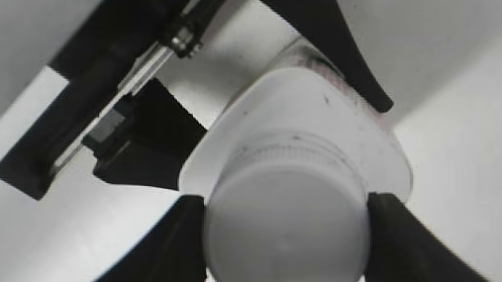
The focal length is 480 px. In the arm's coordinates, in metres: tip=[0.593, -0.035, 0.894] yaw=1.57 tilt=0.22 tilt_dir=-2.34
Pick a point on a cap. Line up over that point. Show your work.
Cap: at (282, 251)
Going straight down, the gripper lands at: (288, 231)
Gap right in the picture ≈ 0.001 m
Gap up in the picture ≈ 0.002 m
Picture right, in the arm's axes = (cos(yaw), sin(yaw)) = (cos(1.57), sin(1.57)) = (0.001, 1.000)
Picture up, in the arm's axes = (-sin(yaw), cos(yaw)) = (-1.000, 0.001)
Move = gap right × picture right + gap up × picture up = 0.001 × (0.001, 1.000) + 0.002 × (-1.000, 0.001) = (-0.002, 0.001) m
Target = tip + move = (0.593, -0.035) + (-0.002, 0.001) = (0.591, -0.034) m
Distance to move = √((-0.002)² + 0.001²) = 0.002 m
Lined up already (within 0.02 m)? 0.002 < 0.02, so yes
